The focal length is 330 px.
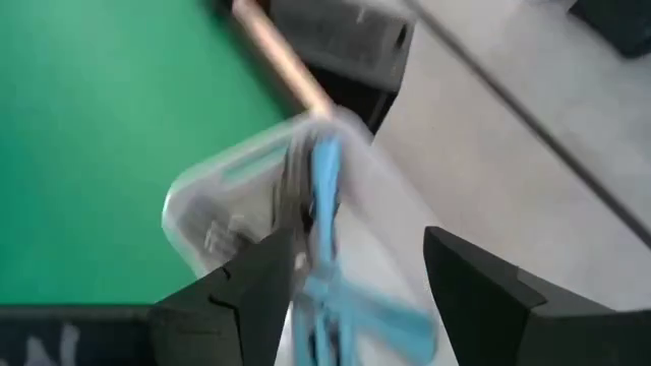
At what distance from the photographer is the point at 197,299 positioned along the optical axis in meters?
0.061

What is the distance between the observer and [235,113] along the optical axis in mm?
317

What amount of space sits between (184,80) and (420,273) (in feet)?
0.919

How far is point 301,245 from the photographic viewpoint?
0.246m

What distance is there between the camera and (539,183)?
1.449 metres

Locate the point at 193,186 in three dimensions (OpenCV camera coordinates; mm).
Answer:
(-83, 1, 200)

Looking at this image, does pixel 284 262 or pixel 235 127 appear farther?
pixel 235 127

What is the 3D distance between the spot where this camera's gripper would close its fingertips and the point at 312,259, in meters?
0.140

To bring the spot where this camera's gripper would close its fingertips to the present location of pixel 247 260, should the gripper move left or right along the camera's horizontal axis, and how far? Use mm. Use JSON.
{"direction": "left", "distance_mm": 30}

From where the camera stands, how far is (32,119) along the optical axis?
27.9 cm

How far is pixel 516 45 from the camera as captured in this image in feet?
5.978

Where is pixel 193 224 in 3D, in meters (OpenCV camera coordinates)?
(-0.084, 0.024, 0.204)

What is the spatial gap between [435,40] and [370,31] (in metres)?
1.143

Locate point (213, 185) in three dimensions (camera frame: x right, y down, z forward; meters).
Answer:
(-0.075, 0.000, 0.212)

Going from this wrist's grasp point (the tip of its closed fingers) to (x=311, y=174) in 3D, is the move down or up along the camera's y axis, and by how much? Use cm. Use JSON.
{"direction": "up", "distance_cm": 2.7}

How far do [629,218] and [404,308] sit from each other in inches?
68.25

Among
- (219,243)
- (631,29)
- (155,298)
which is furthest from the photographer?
(631,29)

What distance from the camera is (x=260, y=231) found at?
23.6 cm

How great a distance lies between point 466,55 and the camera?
1.718 m

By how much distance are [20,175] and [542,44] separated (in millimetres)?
2307

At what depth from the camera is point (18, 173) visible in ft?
0.854

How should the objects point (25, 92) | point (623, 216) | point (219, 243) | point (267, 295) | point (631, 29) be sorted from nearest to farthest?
1. point (267, 295)
2. point (219, 243)
3. point (25, 92)
4. point (623, 216)
5. point (631, 29)

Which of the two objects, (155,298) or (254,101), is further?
(254,101)

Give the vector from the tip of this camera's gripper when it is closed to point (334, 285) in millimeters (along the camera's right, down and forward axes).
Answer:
(-8, 53, 129)

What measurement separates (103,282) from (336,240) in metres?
0.176

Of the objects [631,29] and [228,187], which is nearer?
[228,187]

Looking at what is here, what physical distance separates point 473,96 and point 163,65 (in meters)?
1.573
